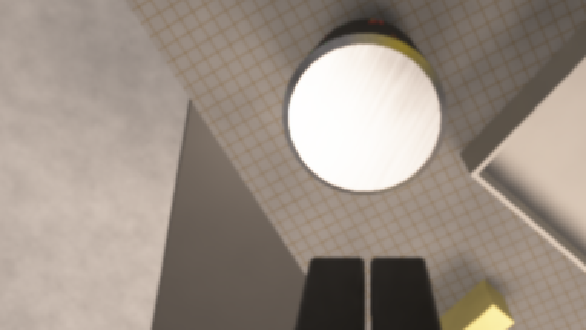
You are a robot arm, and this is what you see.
Operator: The gripper must shift which way to line up with the block at 474,323, left or right? Answer in a sentence.
Robot: Relative to my fingers, the block at 474,323 is on my right.
Operator: After going 10 cm forward, am I still short of the block at 474,323? (Y/N)
Robot: Y
Operator: Want to know: the can at 365,109 or pixel 195,63, nearer the gripper tips? Answer in a sentence.
Robot: Checking the can at 365,109 against pixel 195,63, the one nearer my gripper is the can at 365,109.
Operator: which way in the cam pic up or down so the jaws face the block at 474,323
Answer in a sentence.
Robot: In my own camera frame, to point at the block at 474,323 I have to go down.
